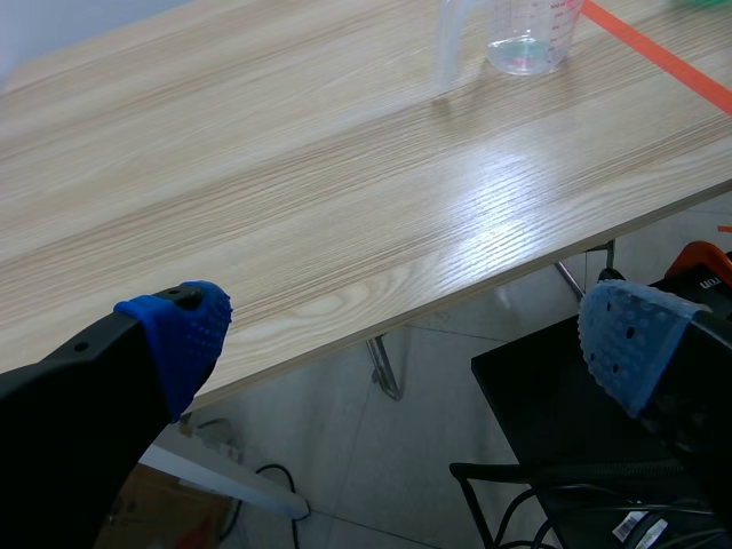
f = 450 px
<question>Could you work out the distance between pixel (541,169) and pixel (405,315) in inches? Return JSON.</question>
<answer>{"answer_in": 6.4}</answer>
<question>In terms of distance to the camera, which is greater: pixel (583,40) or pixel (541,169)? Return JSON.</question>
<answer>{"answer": "pixel (583,40)"}</answer>
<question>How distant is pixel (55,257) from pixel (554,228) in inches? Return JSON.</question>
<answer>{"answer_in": 16.4}</answer>
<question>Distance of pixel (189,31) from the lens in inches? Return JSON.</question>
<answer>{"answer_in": 22.9}</answer>
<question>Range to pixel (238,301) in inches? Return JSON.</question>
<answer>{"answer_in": 13.1}</answer>
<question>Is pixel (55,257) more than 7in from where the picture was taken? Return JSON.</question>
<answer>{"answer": true}</answer>
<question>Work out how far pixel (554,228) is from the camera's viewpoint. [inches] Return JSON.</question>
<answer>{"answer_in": 12.5}</answer>
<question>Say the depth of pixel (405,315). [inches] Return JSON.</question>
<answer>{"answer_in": 12.0}</answer>
